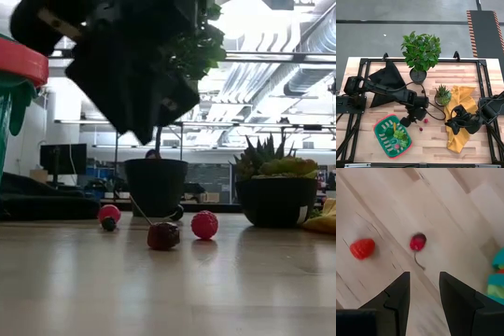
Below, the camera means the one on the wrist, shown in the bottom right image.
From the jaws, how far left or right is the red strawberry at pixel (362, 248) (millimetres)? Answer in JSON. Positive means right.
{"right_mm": -65}
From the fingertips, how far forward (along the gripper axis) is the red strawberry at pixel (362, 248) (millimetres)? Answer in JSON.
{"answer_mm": 57}
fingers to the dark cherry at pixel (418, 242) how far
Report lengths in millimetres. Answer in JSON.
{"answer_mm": 77}
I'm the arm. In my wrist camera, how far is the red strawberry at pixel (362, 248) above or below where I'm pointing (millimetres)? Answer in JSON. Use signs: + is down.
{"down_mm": -5}
